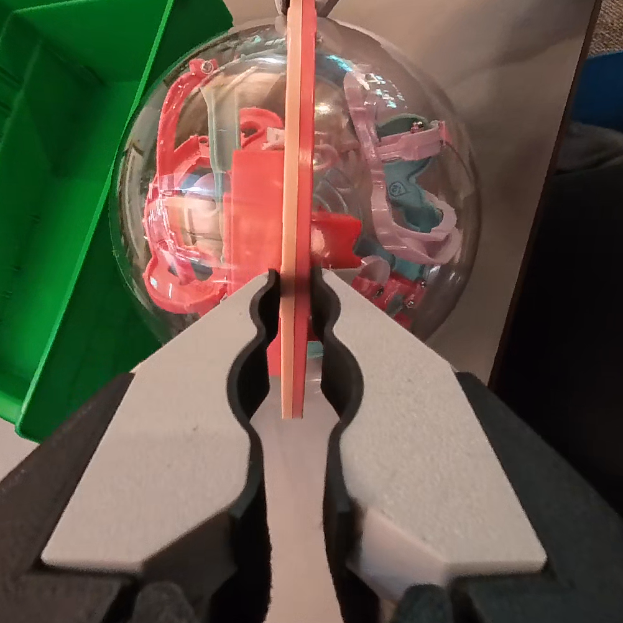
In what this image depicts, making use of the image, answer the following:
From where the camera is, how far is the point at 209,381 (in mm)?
92

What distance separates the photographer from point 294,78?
0.141 metres

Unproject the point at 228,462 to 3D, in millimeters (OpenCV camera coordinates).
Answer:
(-13, 23, 75)

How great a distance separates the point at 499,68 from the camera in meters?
0.298

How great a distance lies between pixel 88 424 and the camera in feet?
0.267

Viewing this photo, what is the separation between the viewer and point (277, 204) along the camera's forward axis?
14.9 cm

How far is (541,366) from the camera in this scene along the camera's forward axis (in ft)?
1.106

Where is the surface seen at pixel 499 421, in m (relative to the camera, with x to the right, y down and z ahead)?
(0.031, 0.019, 0.084)

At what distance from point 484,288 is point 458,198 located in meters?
0.100

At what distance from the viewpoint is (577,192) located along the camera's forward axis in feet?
1.157

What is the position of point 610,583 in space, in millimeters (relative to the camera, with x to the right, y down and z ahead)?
(36, 33, 61)

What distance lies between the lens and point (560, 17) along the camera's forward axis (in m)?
0.291

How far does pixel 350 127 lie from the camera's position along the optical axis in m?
0.165
